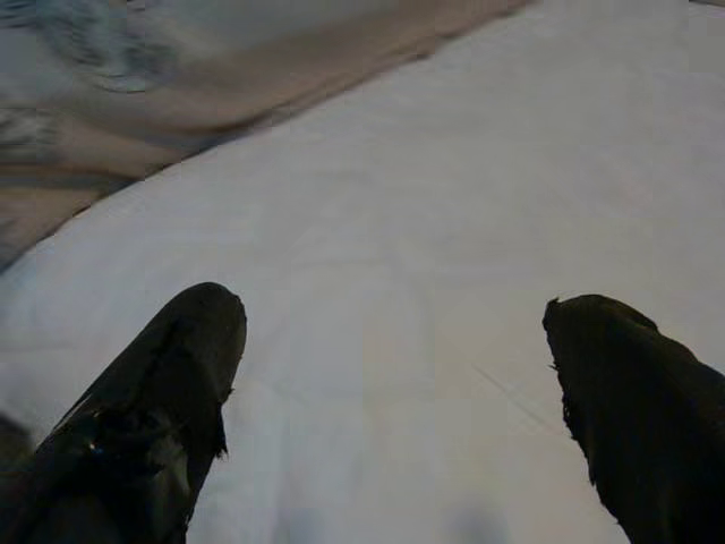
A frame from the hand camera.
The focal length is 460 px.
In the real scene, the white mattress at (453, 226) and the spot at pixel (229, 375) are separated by 279 mm, point to point.
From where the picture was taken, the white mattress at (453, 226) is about 347 mm away.
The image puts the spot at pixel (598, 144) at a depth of 433 mm.
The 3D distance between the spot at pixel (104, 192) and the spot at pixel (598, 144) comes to 450 mm.
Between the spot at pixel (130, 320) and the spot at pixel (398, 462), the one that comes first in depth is the spot at pixel (398, 462).
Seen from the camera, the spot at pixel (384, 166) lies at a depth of 409 mm.
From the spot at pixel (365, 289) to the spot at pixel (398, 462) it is 114 mm.
